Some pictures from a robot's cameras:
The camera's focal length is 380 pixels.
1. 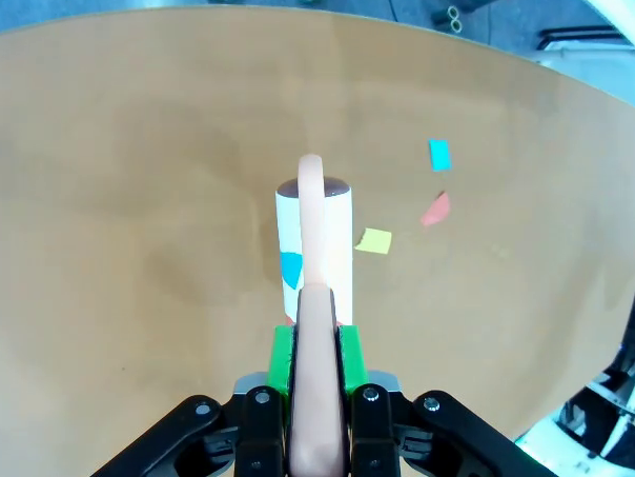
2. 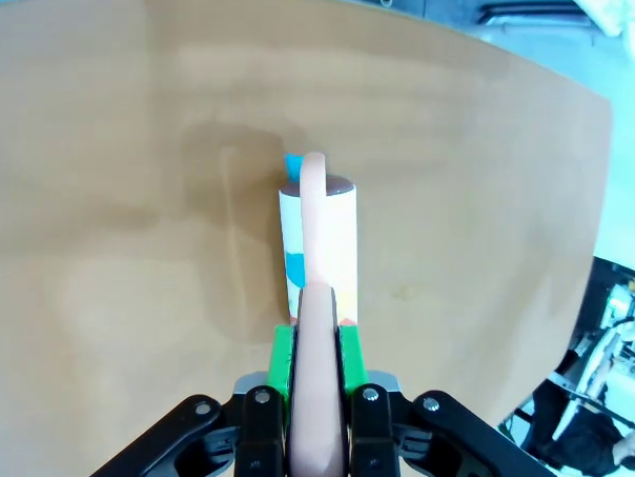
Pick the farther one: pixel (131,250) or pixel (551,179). pixel (551,179)
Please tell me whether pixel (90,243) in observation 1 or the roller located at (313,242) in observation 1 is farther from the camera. pixel (90,243) in observation 1
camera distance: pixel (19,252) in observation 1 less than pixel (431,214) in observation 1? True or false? true
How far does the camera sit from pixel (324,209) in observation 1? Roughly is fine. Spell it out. sixteen centimetres
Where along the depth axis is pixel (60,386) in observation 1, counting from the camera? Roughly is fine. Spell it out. twenty-three centimetres
